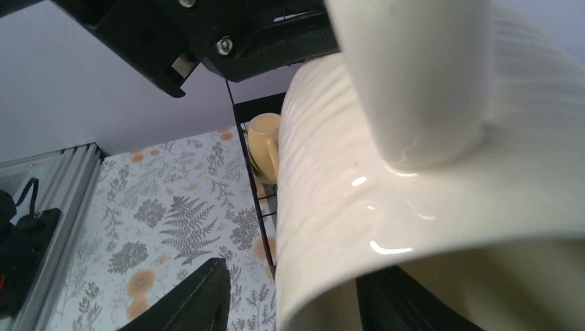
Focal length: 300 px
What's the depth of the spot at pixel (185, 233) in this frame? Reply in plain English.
0.499 m from the camera.
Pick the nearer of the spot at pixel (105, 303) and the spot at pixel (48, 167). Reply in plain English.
Going with the spot at pixel (105, 303).
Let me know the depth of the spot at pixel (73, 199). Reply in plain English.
It's 0.582 m away.
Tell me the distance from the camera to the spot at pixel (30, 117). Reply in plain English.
Roughly 0.644 m from the viewpoint.
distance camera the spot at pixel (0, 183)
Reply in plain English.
It's 0.646 m away.
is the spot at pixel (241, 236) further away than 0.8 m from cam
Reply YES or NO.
NO
